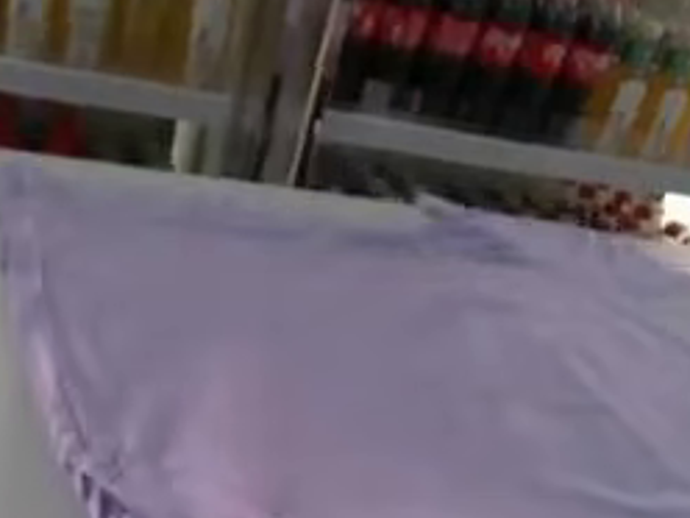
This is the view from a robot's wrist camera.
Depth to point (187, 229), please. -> Around 55.0 centimetres
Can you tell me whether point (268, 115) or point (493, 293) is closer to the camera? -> Point (493, 293)
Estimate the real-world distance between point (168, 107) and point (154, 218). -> Around 60.7 centimetres
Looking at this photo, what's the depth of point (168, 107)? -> Around 112.8 centimetres
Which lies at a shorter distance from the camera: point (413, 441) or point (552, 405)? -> Point (413, 441)
